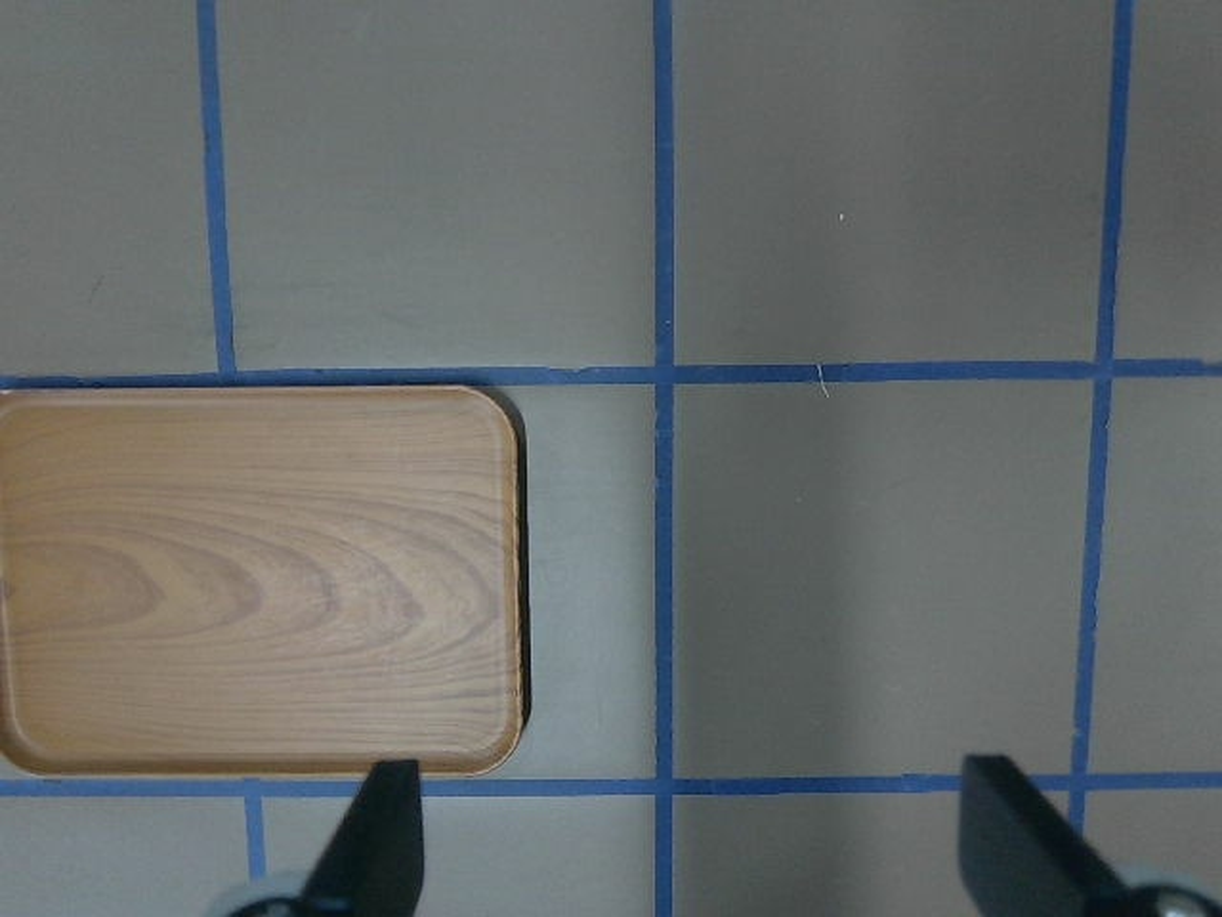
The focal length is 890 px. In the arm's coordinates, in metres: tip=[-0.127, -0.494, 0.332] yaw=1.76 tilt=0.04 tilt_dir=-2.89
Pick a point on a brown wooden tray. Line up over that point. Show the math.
Brown wooden tray: at (260, 581)
Spot straight below the gripper: (644, 521)
Offset right in the picture: about -0.220 m
Offset up in the picture: about -0.030 m
Picture right, in the arm's axes = (cos(yaw), sin(yaw)) = (cos(1.76), sin(1.76)) = (-0.188, 0.982)
Picture up, in the arm's axes = (-sin(yaw), cos(yaw)) = (-0.982, -0.188)
Move = offset right * picture right + offset up * picture up = -0.220 * (-0.188, 0.982) + (-0.030) * (-0.982, -0.188) = (0.071, -0.210) m
Target = tip + move = (-0.127, -0.494) + (0.071, -0.210) = (-0.056, -0.704) m
Distance to move = sqrt(0.071^2 + (-0.210)^2) = 0.222 m
Already lined up (within 0.02 m)? 0.222 >= 0.02, so no
